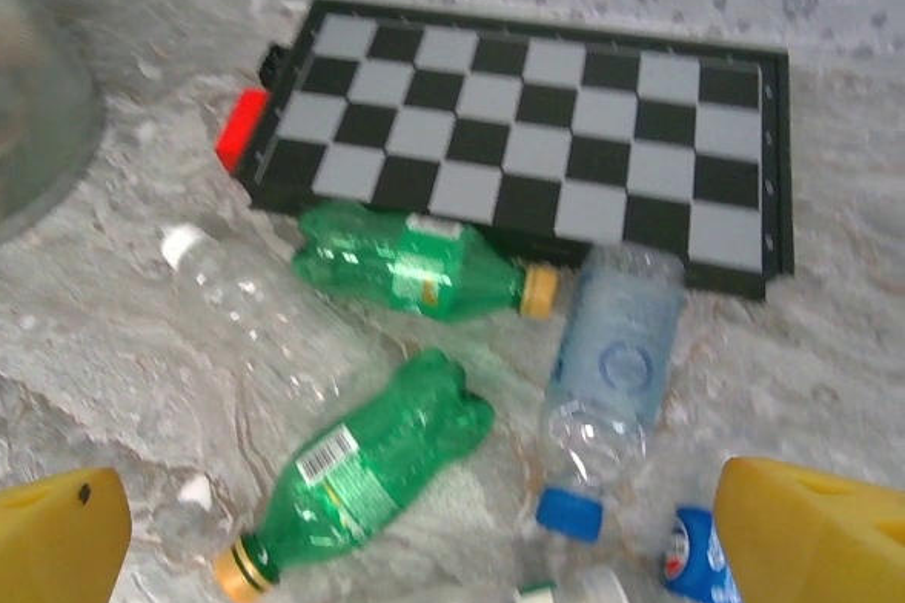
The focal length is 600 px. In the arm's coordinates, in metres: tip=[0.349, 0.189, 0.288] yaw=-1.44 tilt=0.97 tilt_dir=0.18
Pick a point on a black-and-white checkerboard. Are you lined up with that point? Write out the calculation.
Black-and-white checkerboard: at (537, 143)
Going straight down, the gripper lands at: (465, 577)
Gap right in the picture: about 0.064 m
Gap up in the picture: about 0.253 m
Picture right, in the arm's axes = (cos(yaw), sin(yaw)) = (cos(-1.44), sin(-1.44)) = (0.130, -0.991)
Picture up, in the arm's axes = (-sin(yaw), cos(yaw)) = (0.991, 0.130)
Move = gap right * picture right + gap up * picture up = 0.064 * (0.130, -0.991) + 0.253 * (0.991, 0.130) = (0.259, -0.031) m
Goal = tip + move = (0.349, 0.189) + (0.259, -0.031) = (0.608, 0.158) m
Length of the move = sqrt(0.259^2 + (-0.031)^2) = 0.261 m
Lined up (within 0.02 m)? 0.261 >= 0.02, so no
